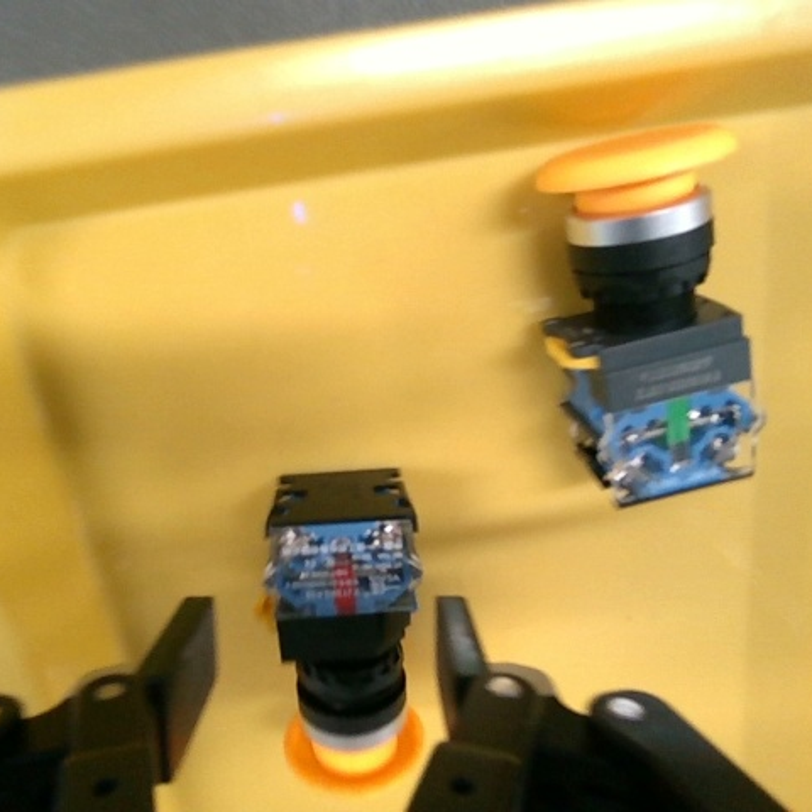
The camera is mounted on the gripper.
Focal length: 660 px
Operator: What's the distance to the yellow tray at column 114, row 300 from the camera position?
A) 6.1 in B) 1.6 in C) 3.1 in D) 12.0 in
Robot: A) 6.1 in
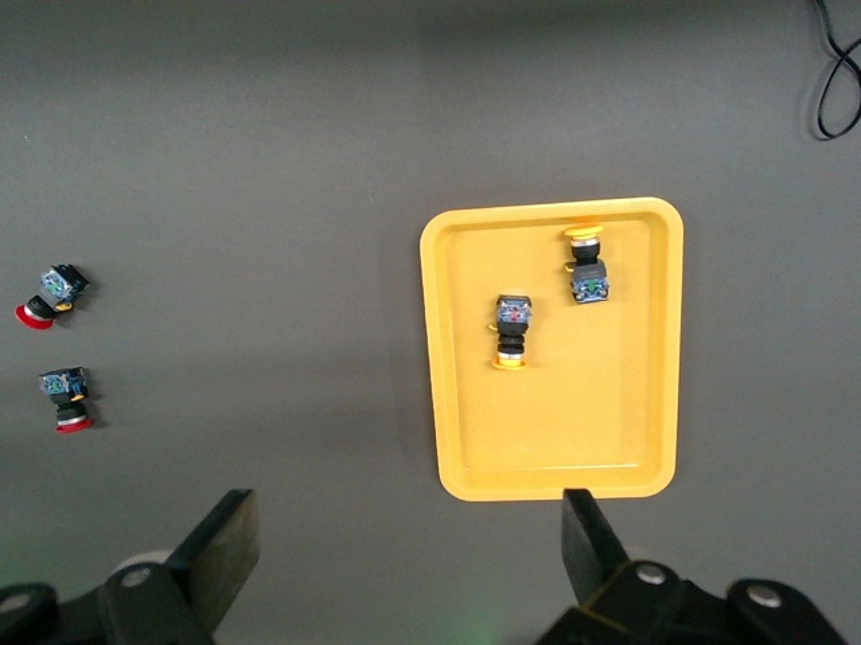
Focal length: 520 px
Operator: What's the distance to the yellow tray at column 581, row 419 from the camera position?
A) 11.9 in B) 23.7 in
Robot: B) 23.7 in
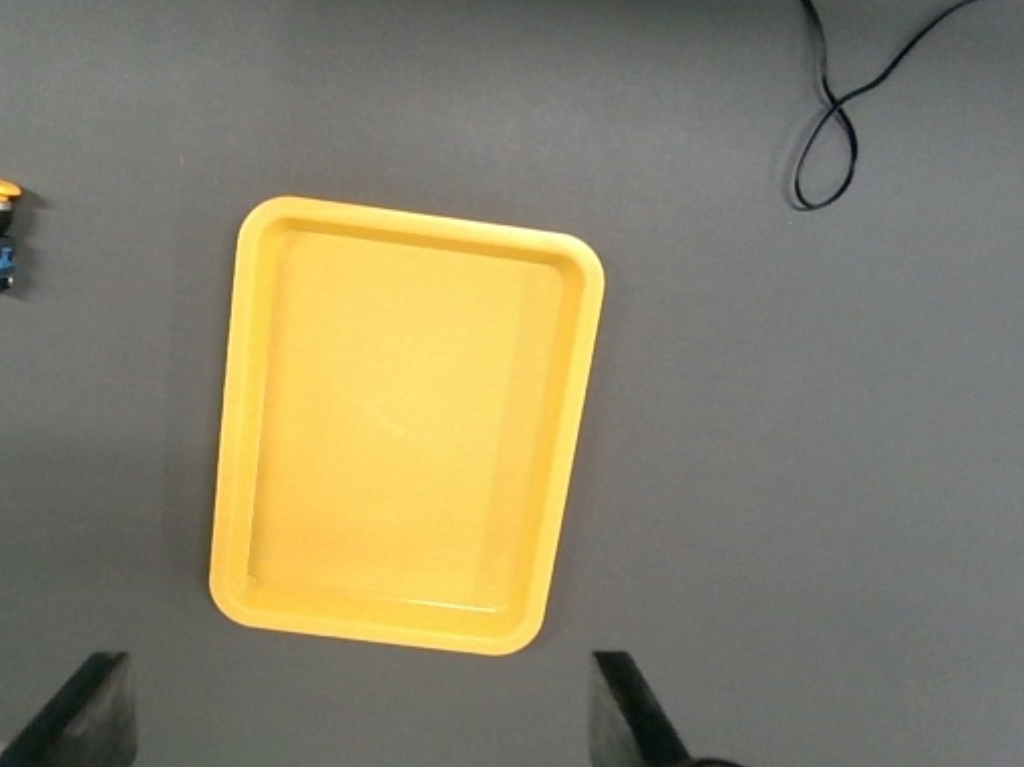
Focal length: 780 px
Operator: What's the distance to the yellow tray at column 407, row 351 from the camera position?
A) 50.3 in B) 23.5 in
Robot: B) 23.5 in
